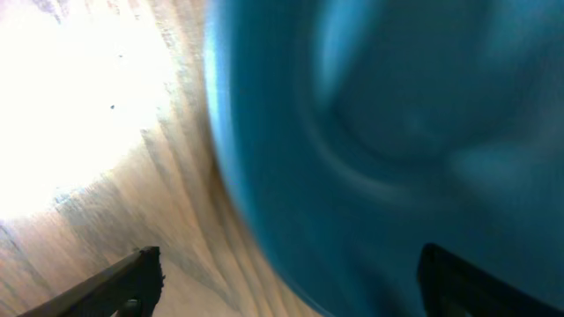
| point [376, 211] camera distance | 5in |
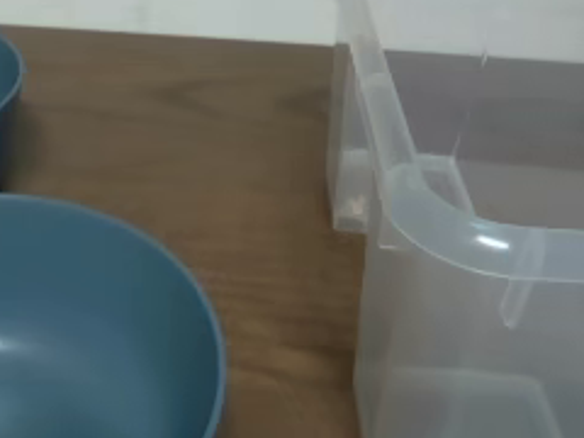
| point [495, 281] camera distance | 8in |
